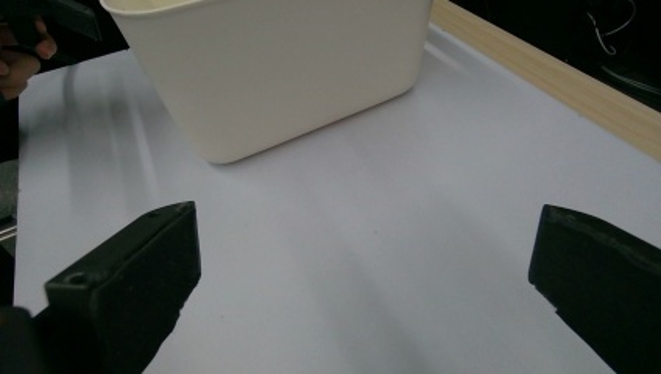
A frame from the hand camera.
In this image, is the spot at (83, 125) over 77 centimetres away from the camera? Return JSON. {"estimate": false}
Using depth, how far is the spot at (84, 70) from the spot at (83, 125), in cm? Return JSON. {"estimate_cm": 11.4}
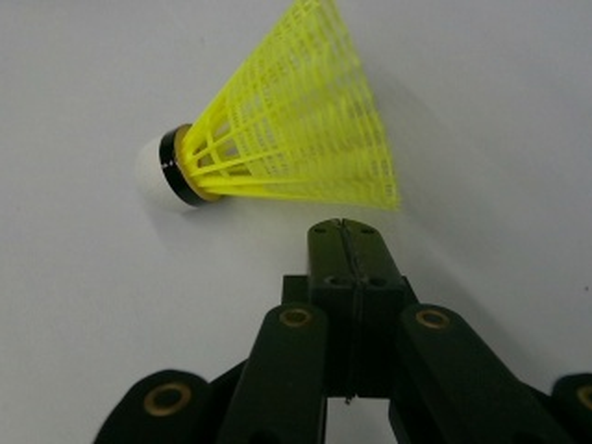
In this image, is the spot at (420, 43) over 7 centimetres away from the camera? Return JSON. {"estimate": true}
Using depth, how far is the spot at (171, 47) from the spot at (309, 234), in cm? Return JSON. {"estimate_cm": 12.6}
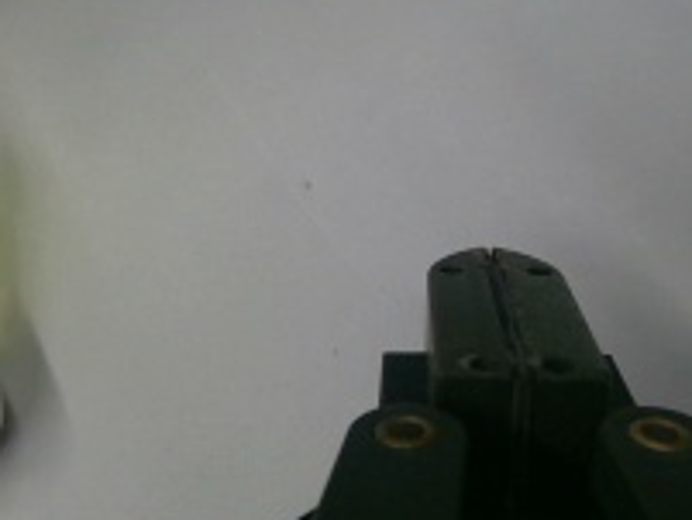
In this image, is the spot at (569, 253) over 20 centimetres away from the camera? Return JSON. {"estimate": false}
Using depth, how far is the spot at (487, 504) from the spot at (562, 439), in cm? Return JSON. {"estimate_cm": 1.0}
